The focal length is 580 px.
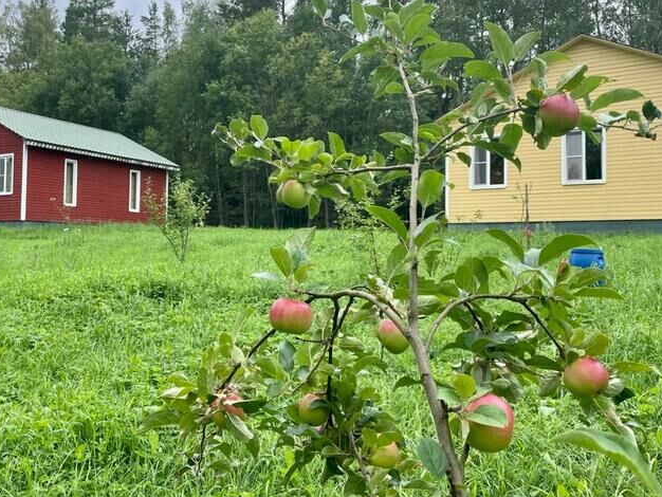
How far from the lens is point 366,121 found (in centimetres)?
2409

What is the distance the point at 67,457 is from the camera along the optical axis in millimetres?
2301

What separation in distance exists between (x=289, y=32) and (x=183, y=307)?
24.8 meters

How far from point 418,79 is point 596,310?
3770mm

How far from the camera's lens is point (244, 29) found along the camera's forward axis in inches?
1022

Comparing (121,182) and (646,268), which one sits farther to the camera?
(121,182)

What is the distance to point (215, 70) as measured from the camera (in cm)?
2646

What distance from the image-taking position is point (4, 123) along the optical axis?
610 inches

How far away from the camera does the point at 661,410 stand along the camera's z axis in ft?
8.80

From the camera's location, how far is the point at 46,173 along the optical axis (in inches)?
611

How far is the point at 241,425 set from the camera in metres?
0.80

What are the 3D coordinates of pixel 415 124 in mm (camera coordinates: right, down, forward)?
(131, -194, 904)

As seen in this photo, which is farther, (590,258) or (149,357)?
(590,258)

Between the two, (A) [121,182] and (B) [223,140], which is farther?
(A) [121,182]

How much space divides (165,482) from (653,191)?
37.4 ft

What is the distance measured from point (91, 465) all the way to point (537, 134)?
7.16 feet

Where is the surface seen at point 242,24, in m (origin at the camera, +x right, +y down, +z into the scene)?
(-4.08, -10.34, 26.38)

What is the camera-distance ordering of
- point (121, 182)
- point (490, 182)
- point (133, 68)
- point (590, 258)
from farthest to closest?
point (133, 68) > point (121, 182) > point (490, 182) > point (590, 258)

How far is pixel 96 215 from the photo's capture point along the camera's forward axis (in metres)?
16.8

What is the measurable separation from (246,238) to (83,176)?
7.84 m

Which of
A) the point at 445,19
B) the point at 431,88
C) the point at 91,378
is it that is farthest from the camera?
the point at 445,19

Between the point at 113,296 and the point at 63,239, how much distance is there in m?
6.79

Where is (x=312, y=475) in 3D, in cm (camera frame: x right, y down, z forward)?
(-7, 84, 218)
